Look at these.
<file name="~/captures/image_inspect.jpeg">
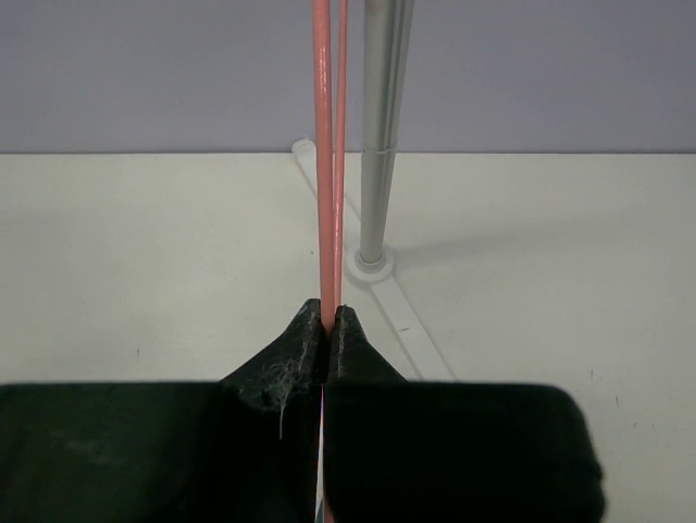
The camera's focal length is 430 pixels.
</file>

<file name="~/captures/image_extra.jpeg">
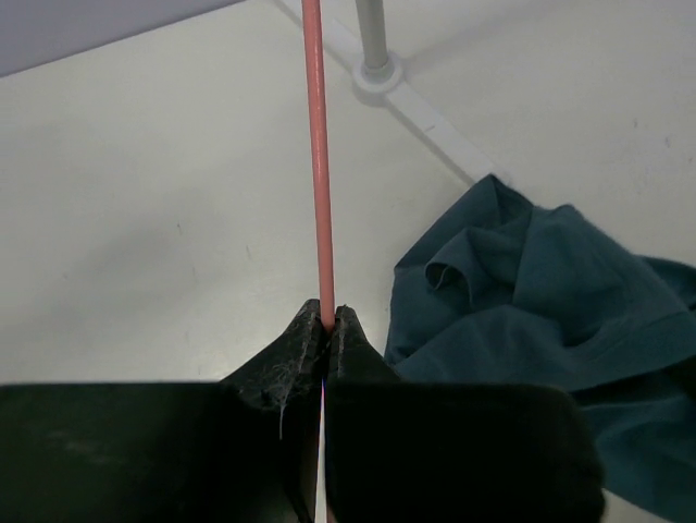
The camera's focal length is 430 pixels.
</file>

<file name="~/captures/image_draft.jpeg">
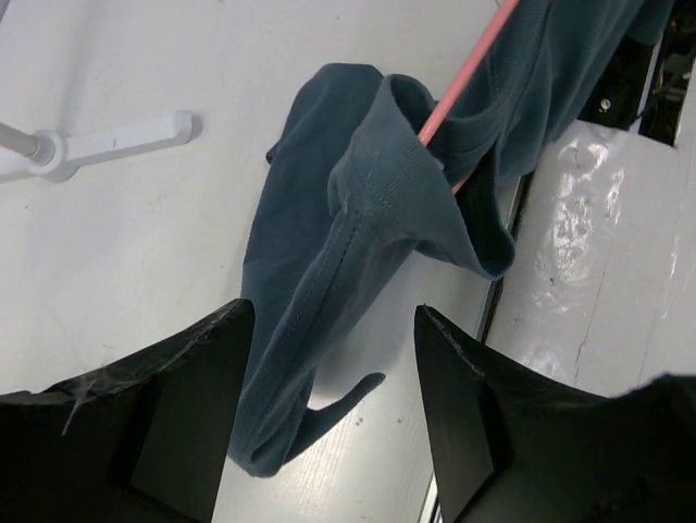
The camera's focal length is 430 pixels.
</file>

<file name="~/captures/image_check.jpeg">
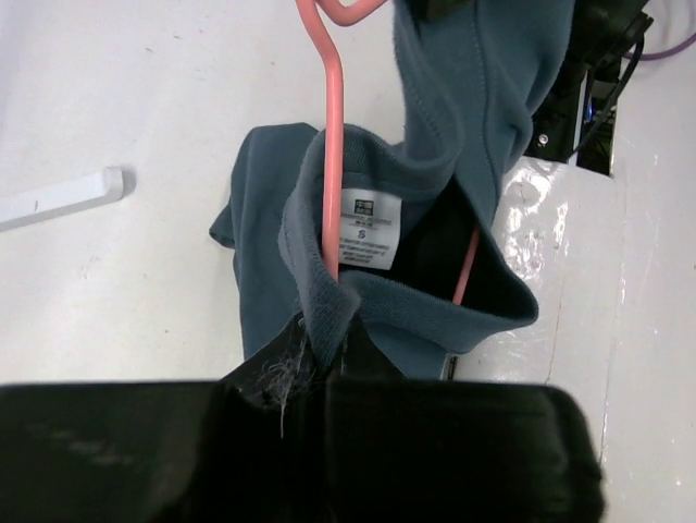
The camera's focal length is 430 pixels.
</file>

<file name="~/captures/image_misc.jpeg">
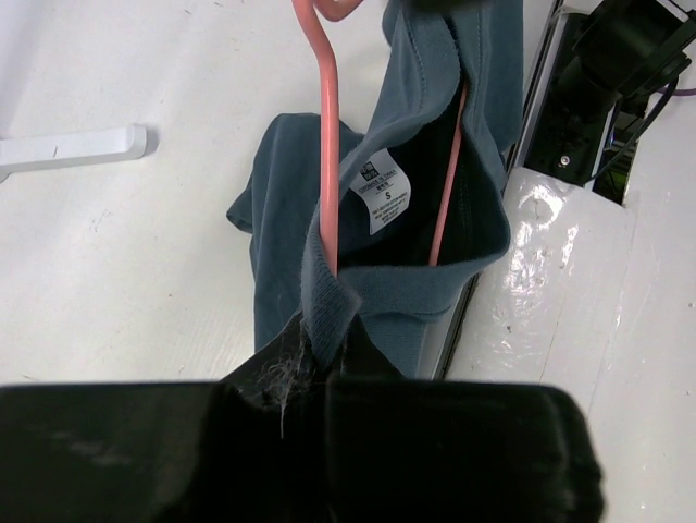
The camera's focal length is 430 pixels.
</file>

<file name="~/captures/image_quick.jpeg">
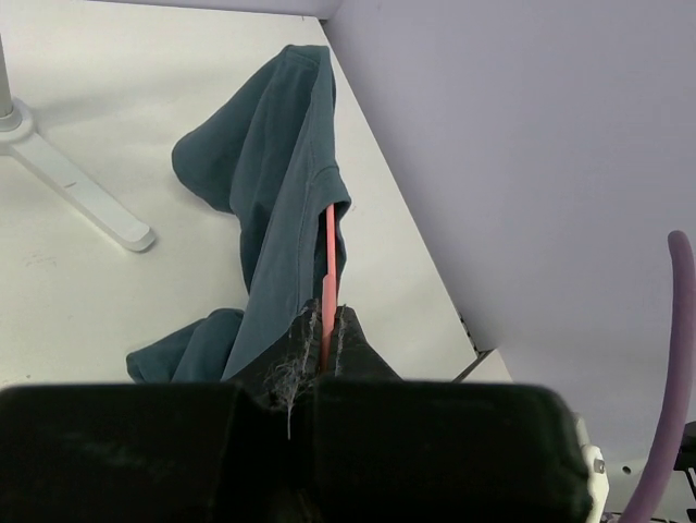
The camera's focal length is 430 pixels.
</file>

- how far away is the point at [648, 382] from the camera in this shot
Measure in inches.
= 24.6
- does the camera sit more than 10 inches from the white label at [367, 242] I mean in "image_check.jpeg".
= no
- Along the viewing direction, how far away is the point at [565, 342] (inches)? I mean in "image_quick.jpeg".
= 27.4
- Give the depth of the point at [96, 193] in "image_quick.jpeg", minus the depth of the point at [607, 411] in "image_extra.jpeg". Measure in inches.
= 4.3
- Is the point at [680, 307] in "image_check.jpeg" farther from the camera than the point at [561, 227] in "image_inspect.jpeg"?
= no
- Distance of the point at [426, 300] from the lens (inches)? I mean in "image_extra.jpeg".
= 15.6
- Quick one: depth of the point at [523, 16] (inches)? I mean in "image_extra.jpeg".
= 19.2
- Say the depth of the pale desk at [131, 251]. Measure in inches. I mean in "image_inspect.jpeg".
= 20.3
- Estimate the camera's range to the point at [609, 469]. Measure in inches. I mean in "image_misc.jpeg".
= 16.6
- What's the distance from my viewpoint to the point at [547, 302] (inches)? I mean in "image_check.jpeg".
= 16.9
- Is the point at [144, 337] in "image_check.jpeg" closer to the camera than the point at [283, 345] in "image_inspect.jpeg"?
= no
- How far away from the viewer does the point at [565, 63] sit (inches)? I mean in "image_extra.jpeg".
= 18.6
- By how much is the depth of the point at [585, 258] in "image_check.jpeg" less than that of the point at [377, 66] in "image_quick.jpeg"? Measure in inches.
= 13.4
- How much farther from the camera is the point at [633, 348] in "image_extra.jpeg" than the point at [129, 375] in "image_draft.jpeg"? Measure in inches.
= 6.7
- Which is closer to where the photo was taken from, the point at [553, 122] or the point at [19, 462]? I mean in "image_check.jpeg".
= point at [19, 462]
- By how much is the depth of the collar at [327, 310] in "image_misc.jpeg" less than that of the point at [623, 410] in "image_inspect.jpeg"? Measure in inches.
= 14.1
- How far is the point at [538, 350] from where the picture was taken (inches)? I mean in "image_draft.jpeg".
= 16.7
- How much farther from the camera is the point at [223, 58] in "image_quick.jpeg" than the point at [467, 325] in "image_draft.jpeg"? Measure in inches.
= 7.9
